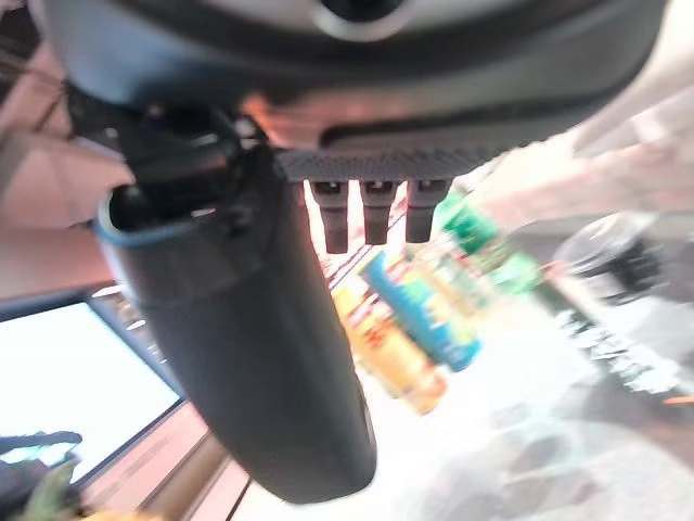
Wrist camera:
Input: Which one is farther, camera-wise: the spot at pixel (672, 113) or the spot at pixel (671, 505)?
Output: The spot at pixel (672, 113).
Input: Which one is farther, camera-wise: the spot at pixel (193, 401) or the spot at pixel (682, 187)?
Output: The spot at pixel (682, 187).
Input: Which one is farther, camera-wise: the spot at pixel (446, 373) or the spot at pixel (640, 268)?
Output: The spot at pixel (446, 373).
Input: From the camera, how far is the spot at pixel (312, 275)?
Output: ~0.073 m.
